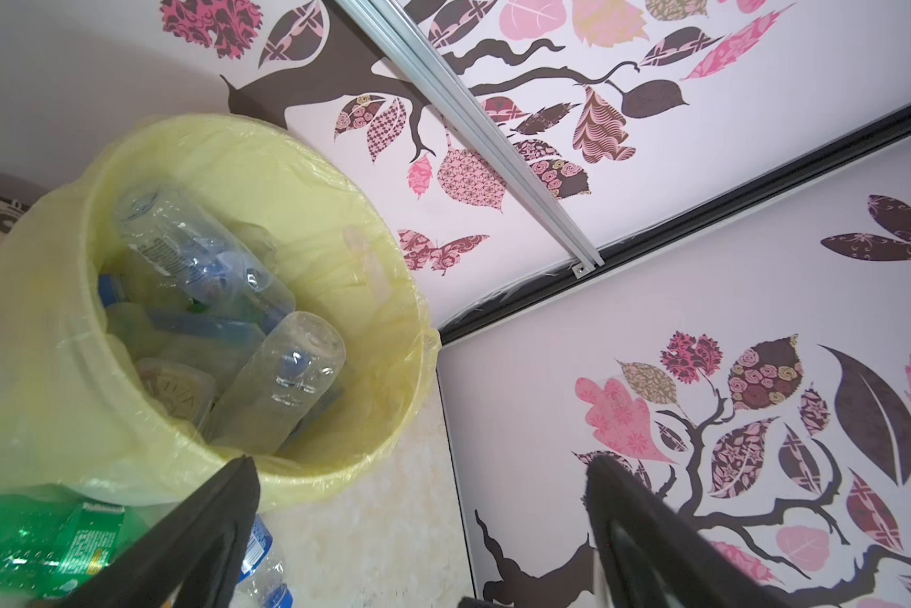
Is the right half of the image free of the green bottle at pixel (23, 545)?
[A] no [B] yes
B
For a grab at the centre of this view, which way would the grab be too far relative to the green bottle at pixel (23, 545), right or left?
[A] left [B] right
B
